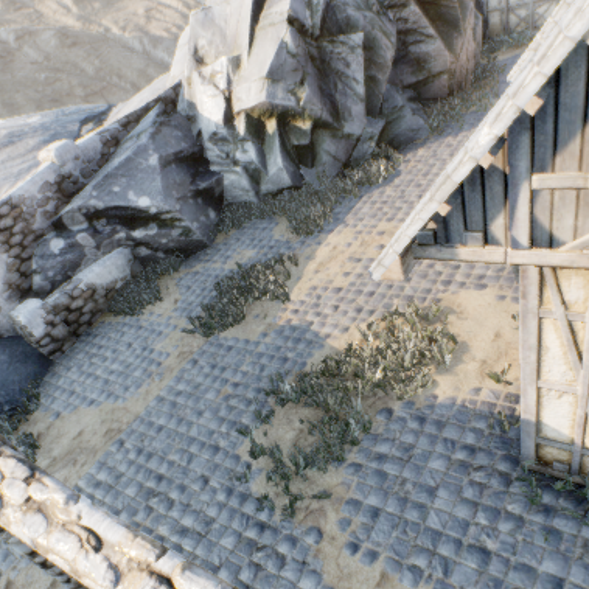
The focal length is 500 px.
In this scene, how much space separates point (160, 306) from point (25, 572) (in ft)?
19.9

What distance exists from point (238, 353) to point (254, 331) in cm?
60

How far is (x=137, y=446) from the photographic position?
7867 mm

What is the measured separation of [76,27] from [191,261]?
52.2 metres

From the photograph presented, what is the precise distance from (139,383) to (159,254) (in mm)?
4332

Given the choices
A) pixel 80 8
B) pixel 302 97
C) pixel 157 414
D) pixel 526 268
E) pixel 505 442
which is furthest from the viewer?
pixel 80 8

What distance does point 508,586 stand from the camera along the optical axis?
4622 mm

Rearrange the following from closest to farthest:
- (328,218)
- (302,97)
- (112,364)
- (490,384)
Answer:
(490,384), (112,364), (328,218), (302,97)

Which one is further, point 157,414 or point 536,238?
point 157,414

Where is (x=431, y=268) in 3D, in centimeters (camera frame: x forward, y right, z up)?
(938, 252, 42)

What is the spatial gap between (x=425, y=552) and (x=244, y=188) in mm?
10761

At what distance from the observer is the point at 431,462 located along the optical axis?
19.8 feet

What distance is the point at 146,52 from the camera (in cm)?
5039

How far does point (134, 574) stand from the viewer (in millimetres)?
2743

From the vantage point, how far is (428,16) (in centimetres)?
1485

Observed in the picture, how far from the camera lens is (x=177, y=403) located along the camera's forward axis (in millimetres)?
8444

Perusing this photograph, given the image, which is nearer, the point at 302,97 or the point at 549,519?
the point at 549,519

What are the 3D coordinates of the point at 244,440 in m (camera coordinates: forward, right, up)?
(7.28, -0.76, -2.24)

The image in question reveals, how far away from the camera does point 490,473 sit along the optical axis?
224 inches

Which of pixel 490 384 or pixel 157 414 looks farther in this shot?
pixel 157 414

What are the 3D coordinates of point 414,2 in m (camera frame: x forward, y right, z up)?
(14.13, 3.08, 7.37)

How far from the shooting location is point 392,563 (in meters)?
5.14

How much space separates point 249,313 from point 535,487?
6.16 metres
